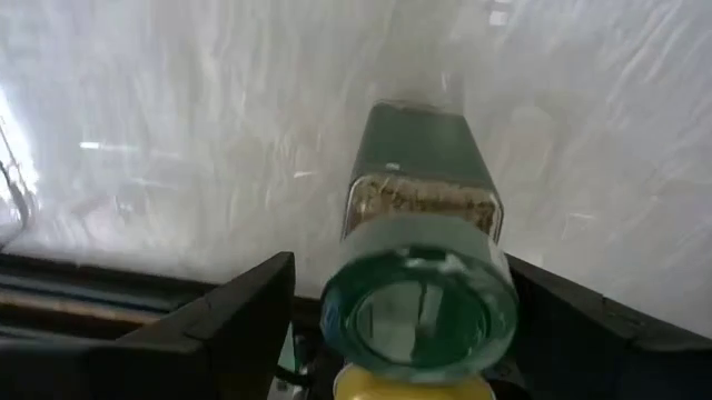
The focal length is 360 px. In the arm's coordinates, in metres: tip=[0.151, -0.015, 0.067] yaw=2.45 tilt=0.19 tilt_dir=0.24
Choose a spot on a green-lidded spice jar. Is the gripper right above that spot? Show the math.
Green-lidded spice jar: at (423, 200)
Spot straight below the gripper: (398, 164)
Offset right in the picture ≈ 0.007 m
Offset up in the picture ≈ 0.023 m, after correcting for the viewing angle (in raw pixels, the point is below the landing spot)
Picture right, in the arm's axes = (cos(yaw), sin(yaw)) = (cos(2.45), sin(2.45)) = (-0.770, 0.638)
Picture up, in the arm's axes = (-sin(yaw), cos(yaw)) = (-0.638, -0.770)
Move = offset right × picture right + offset up × picture up = 0.007 × (-0.770, 0.638) + 0.023 × (-0.638, -0.770) = (-0.020, -0.013) m
New position = tip + move = (0.151, -0.015) + (-0.020, -0.013) = (0.131, -0.028) m
Distance to move = √((-0.020)² + (-0.013)²) = 0.024 m
Lined up (within 0.02 m)? 0.024 ≥ 0.02, so no
